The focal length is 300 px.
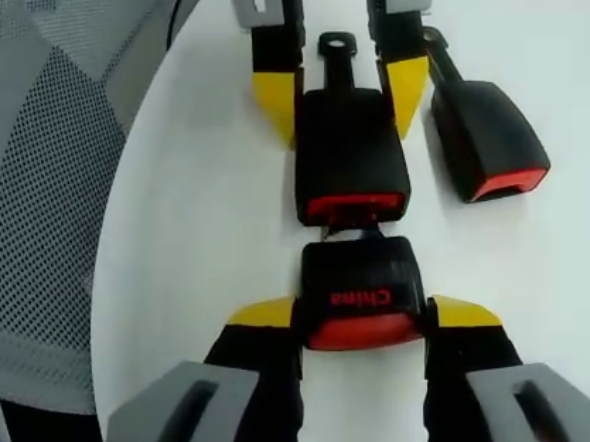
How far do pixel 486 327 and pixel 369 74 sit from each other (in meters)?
0.178

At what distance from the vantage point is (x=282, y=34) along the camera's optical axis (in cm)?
11.6

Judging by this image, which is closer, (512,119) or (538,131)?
(512,119)

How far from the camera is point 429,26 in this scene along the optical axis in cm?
19.6

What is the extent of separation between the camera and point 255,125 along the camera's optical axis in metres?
0.184

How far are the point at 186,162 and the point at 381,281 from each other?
0.444 feet

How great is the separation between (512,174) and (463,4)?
0.231m

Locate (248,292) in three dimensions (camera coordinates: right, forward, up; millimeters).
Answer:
(-24, 146, -36)

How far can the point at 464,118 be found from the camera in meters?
0.133

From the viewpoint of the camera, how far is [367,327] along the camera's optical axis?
0.108 metres

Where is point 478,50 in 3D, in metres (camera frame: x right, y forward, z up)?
(0.152, 0.188, 0.142)

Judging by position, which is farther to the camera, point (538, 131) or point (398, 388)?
point (538, 131)

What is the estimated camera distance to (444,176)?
0.509ft

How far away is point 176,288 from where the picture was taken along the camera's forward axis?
151 millimetres

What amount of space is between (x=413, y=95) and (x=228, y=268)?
13.0 centimetres

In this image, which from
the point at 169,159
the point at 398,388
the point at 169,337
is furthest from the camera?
the point at 169,159

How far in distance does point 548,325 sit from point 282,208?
16.3 centimetres

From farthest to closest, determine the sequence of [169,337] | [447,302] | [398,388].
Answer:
[169,337] > [398,388] > [447,302]

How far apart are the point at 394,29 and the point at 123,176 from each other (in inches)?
7.39

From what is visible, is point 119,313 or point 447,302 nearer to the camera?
point 447,302

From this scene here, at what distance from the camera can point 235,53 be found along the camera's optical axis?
216 millimetres

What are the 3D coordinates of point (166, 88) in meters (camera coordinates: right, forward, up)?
(-0.108, 0.210, 0.099)

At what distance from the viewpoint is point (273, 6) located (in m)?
0.108
